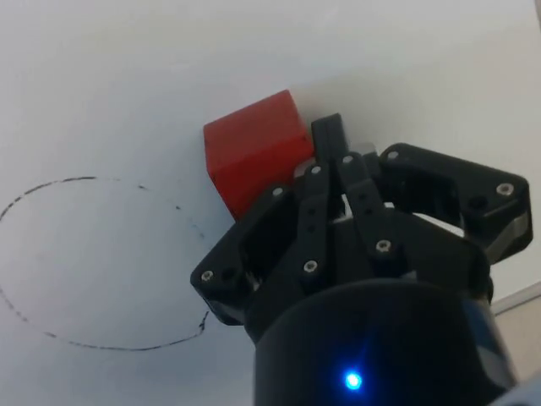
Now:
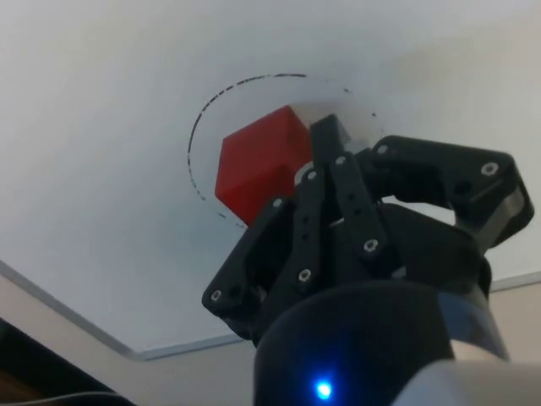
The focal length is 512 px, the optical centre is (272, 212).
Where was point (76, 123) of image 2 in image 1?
out of view
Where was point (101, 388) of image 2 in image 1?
out of view
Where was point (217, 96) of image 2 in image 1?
[9, 207]
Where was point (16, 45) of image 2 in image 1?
out of view
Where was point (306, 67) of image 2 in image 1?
[93, 168]
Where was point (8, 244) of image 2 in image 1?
out of view
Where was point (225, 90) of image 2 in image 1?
[16, 201]
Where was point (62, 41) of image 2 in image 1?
out of view
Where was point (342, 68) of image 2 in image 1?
[131, 166]
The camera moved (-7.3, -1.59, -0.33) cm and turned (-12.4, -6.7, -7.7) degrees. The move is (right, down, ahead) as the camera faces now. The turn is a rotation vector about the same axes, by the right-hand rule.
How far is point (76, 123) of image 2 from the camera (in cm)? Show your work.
Same point in image 1: out of view, so can't triangulate
Depth ≈ 31.8 cm
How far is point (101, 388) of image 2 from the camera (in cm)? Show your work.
Same point in image 1: out of view, so can't triangulate
Depth ≈ 82.3 cm
